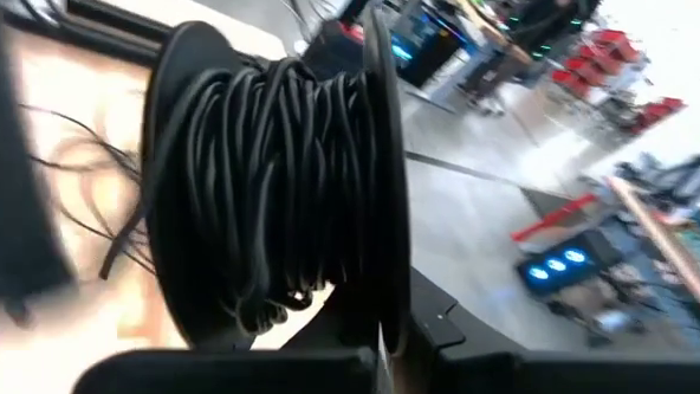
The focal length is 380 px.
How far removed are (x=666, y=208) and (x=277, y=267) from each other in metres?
3.223

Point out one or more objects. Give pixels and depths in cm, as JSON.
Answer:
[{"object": "black spool", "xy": [266, 193], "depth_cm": 8.3}]

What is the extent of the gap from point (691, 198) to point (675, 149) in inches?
73.49

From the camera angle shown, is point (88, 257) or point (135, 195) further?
point (135, 195)

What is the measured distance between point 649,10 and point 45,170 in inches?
216.97

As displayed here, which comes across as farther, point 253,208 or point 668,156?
point 668,156

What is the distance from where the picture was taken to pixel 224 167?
0.084m

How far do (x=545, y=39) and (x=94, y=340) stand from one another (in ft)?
11.985

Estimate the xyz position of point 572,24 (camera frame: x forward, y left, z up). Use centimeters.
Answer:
(306.5, -177.8, 137.8)

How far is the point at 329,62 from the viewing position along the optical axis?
2.069 m

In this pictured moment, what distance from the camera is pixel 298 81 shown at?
9.1cm

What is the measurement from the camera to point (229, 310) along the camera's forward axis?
9.2 centimetres

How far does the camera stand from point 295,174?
0.084 metres

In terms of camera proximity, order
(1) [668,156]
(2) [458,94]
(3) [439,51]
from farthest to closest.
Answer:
1. (1) [668,156]
2. (2) [458,94]
3. (3) [439,51]

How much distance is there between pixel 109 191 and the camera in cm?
33.8

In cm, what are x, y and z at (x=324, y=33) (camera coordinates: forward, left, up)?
(194.0, 13.0, 82.9)

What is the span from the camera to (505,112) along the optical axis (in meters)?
4.436

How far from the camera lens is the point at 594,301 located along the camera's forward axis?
9.475ft
